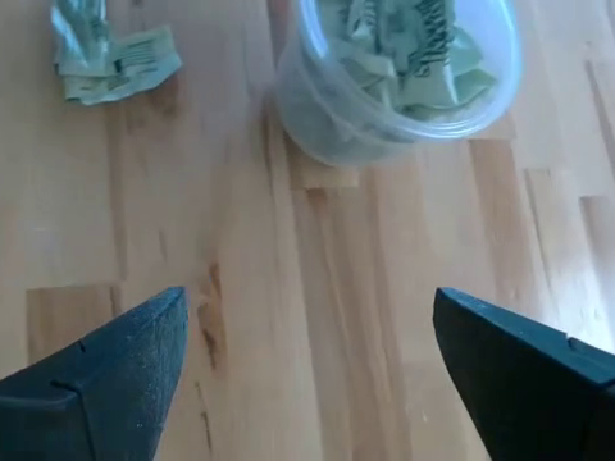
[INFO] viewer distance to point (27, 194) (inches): 7.3
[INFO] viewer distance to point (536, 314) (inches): 11.1
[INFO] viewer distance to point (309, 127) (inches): 8.3
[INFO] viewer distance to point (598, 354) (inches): 2.9
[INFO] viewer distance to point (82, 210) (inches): 7.6
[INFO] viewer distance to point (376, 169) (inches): 10.2
